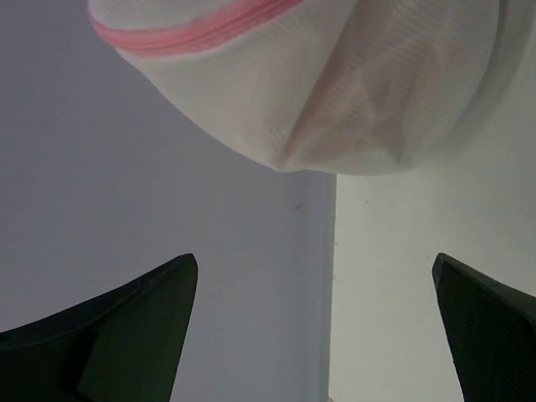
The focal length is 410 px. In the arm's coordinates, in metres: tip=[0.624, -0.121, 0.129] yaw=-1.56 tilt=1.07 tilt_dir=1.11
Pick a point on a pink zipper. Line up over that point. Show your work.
Pink zipper: at (215, 26)
Going straight down, the gripper lands at: (497, 193)
Error right in the image ≈ -0.032 m
Error up in the image ≈ 0.076 m
Image right, in the arm's axes = (cos(yaw), sin(yaw)) = (cos(-1.56), sin(-1.56)) = (0.011, -1.000)
Image up, in the arm's axes = (-sin(yaw), cos(yaw)) = (1.000, 0.011)
Move = error right · image right + error up · image up = -0.032 · (0.011, -1.000) + 0.076 · (1.000, 0.011) = (0.076, 0.033) m
Goal = tip + move = (0.624, -0.121) + (0.076, 0.033) = (0.700, -0.088) m
Length of the move = √(0.076² + 0.033²) = 0.083 m
Lined up before moving (within 0.02 m)? 0.083 ≥ 0.02, so no
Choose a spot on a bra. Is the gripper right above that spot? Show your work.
Bra: at (390, 88)
Going straight down, the gripper lands at: (497, 193)
Error right in the image ≈ -0.016 m
Error up in the image ≈ 0.053 m
Image right, in the arm's axes = (cos(yaw), sin(yaw)) = (cos(-1.56), sin(-1.56)) = (0.011, -1.000)
Image up, in the arm's axes = (-sin(yaw), cos(yaw)) = (1.000, 0.011)
Move = error right · image right + error up · image up = -0.016 · (0.011, -1.000) + 0.053 · (1.000, 0.011) = (0.053, 0.017) m
Goal = tip + move = (0.624, -0.121) + (0.053, 0.017) = (0.677, -0.104) m
Length of the move = √(0.053² + 0.017²) = 0.056 m
Lined up (within 0.02 m)? 0.056 ≥ 0.02, so no
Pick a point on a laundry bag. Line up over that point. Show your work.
Laundry bag: at (317, 59)
Going straight down, the gripper lands at: (497, 193)
Error right in the image ≈ -0.021 m
Error up in the image ≈ 0.065 m
Image right, in the arm's axes = (cos(yaw), sin(yaw)) = (cos(-1.56), sin(-1.56)) = (0.011, -1.000)
Image up, in the arm's axes = (-sin(yaw), cos(yaw)) = (1.000, 0.011)
Move = error right · image right + error up · image up = -0.021 · (0.011, -1.000) + 0.065 · (1.000, 0.011) = (0.065, 0.022) m
Goal = tip + move = (0.624, -0.121) + (0.065, 0.022) = (0.689, -0.099) m
Length of the move = √(0.065² + 0.022²) = 0.069 m
Lined up before moving (within 0.02 m)? 0.069 ≥ 0.02, so no
